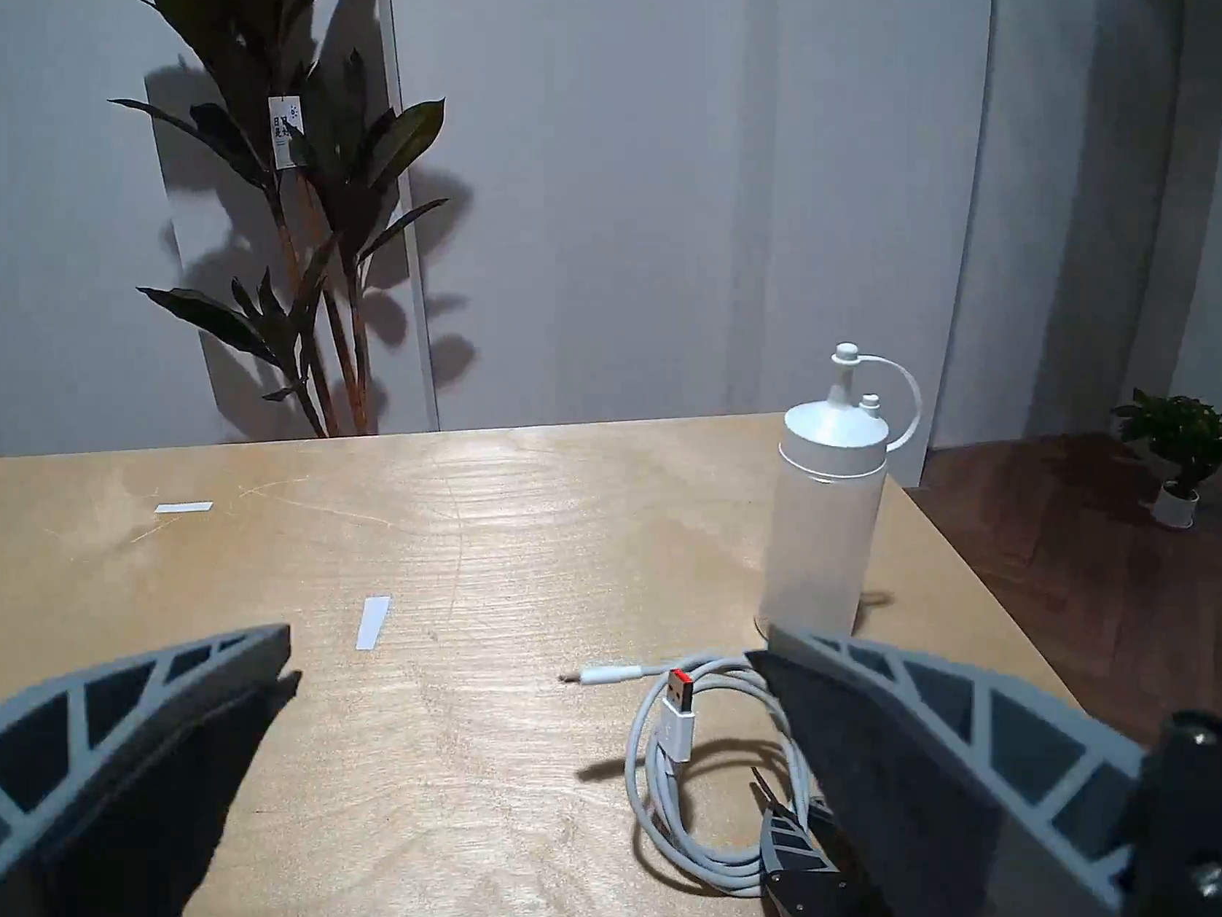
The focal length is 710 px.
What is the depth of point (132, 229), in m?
1.611
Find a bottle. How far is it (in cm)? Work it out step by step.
Position in the image: (830, 477)
Edge pixels: (776, 479), (877, 511)
Apparent size = sqrt((877 - 776)^2 + (511 - 479)^2) = 106 px
Actual size ≈ 4.9 cm
Depth = focal length * actual size / apparent size = 710 * 4.9 / 106 = 32.8 cm
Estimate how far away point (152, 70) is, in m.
1.324
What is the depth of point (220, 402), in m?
1.636
